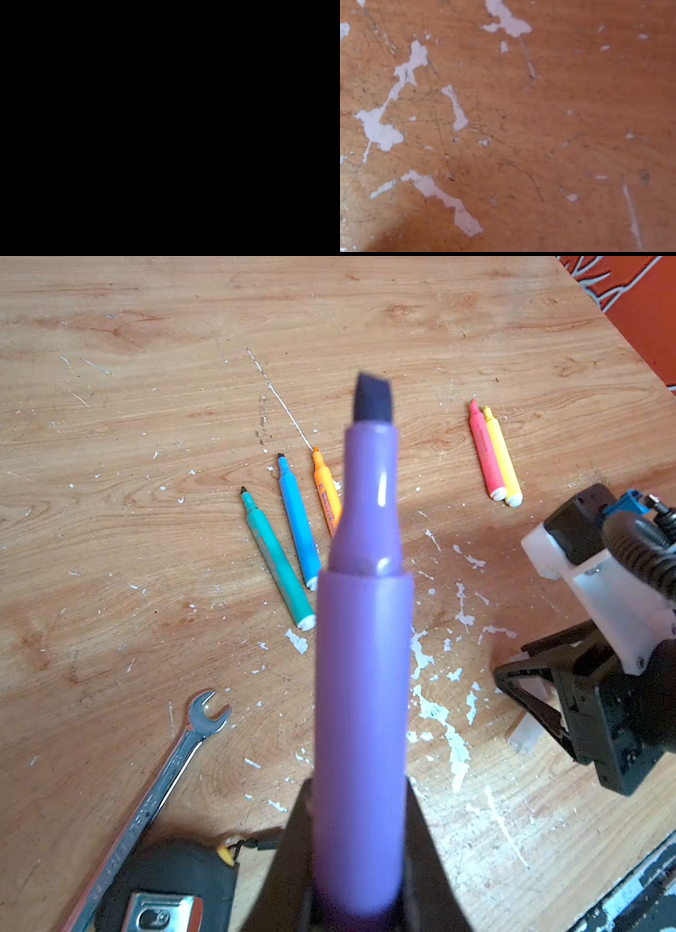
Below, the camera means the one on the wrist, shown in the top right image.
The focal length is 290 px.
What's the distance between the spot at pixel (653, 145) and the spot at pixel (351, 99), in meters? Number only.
0.102
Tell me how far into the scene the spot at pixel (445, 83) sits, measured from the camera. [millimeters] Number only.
96
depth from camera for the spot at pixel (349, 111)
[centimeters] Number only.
8.7
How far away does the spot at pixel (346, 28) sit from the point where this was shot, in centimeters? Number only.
8.6
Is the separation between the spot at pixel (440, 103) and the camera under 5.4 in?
yes
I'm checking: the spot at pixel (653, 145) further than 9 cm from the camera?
yes
